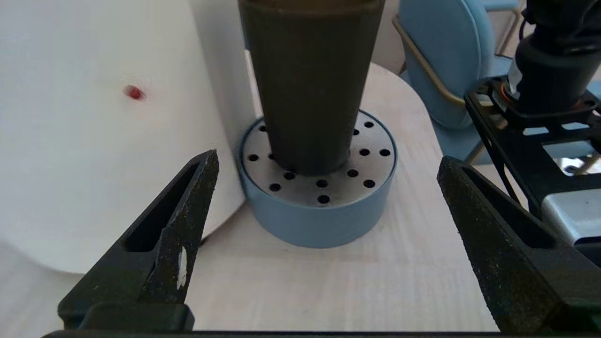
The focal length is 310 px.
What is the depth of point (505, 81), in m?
0.418
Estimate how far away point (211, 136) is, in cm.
19.1
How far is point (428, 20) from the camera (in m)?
0.717
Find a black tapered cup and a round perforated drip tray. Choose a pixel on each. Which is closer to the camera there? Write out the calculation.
Black tapered cup: at (307, 84), depth ≈ 16.9 cm
Round perforated drip tray: at (324, 220), depth ≈ 21.2 cm
Depths: 16.9 < 21.2
Closer to the camera: black tapered cup
